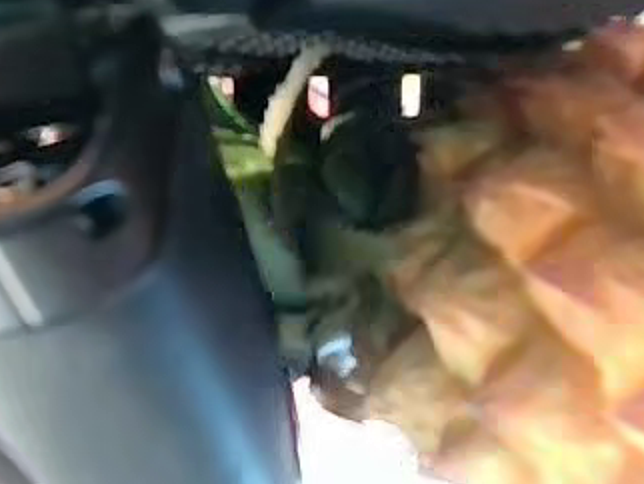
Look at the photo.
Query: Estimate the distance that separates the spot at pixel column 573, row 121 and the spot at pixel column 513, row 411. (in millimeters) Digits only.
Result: 44
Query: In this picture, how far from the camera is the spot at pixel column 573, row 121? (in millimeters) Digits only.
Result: 91
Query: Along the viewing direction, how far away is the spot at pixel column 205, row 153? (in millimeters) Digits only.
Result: 65
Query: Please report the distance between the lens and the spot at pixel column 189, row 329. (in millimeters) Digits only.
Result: 66
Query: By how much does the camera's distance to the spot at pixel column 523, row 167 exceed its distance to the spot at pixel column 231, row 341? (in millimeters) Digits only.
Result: 20
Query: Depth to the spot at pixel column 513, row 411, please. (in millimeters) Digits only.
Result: 88
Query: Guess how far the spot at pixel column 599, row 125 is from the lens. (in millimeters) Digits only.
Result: 90
